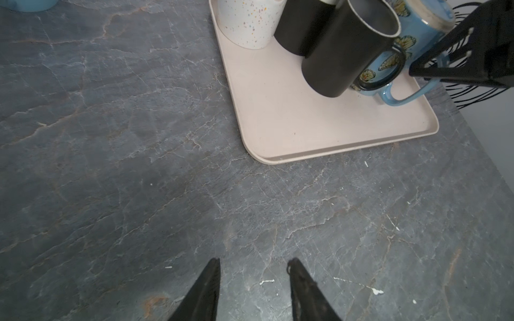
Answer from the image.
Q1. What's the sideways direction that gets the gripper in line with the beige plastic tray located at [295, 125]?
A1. Right

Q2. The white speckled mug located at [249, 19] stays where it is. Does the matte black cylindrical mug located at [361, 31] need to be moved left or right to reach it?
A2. Left

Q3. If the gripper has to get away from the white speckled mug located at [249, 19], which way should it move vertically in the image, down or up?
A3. Down

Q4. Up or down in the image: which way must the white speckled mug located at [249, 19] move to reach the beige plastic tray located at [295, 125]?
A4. Down

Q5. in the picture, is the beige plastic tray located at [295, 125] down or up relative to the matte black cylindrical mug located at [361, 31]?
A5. Down

